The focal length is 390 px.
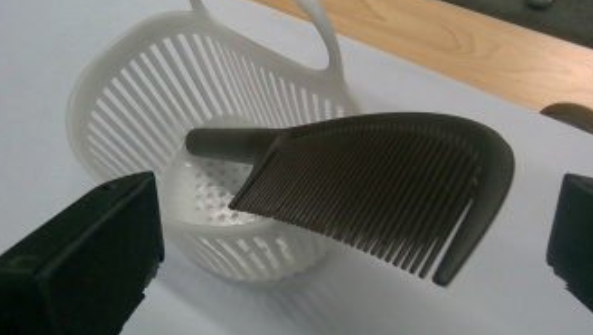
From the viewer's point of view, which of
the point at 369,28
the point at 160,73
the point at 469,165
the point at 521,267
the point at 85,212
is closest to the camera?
the point at 85,212

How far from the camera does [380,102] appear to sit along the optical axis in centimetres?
27.3

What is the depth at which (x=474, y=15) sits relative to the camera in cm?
33.3

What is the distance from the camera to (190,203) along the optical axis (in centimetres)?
25.2

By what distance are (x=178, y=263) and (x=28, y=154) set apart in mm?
155

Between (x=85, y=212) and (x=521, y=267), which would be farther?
(x=521, y=267)

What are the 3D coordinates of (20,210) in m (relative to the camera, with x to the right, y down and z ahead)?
(-0.185, 0.029, 0.273)

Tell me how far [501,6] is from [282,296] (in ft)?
4.250

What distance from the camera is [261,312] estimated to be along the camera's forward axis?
214 mm

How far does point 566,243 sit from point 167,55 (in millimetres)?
207

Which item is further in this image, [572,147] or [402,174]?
[572,147]

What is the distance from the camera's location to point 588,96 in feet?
0.903

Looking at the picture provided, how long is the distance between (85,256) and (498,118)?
256mm

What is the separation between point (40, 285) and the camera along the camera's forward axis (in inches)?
2.21

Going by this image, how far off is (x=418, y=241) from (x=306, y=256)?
0.381 ft

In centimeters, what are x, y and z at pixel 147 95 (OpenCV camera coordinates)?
(-8.4, -4.1, 22.7)

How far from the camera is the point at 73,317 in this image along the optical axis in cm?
6.3

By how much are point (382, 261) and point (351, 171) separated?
4.43 inches

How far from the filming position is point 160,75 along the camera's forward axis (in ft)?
0.745

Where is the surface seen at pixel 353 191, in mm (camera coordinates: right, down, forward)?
(18, 7, 119)

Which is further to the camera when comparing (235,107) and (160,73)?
(235,107)

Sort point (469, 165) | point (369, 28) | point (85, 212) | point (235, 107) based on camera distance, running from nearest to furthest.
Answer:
1. point (85, 212)
2. point (469, 165)
3. point (235, 107)
4. point (369, 28)

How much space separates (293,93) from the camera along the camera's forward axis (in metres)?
0.192
